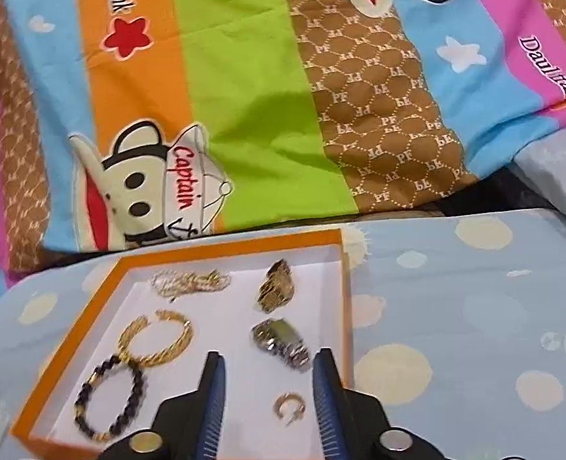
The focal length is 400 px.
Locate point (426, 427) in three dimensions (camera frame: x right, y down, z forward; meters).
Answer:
(0.078, 0.103, 0.188)

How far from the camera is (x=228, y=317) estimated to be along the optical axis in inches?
12.06

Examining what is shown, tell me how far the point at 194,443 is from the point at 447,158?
39.2cm

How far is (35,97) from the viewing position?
49.6cm

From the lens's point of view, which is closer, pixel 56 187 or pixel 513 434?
pixel 513 434

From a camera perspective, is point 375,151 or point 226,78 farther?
point 226,78

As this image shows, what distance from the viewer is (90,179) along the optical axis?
491mm

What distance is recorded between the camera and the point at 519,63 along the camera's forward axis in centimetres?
45.2

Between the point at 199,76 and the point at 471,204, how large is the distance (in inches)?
14.34

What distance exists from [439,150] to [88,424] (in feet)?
1.321

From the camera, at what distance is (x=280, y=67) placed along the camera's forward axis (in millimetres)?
468

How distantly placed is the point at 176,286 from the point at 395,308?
7.38 inches

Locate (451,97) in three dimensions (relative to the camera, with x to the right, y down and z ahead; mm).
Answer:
(202, -162, 440)

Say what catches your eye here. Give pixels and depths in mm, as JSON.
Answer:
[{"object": "orange tray", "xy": [57, 369], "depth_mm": 252}]

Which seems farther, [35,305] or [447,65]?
[447,65]

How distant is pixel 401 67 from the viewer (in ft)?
1.490

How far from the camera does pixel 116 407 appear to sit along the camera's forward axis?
24.2cm

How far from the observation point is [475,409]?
0.189 m
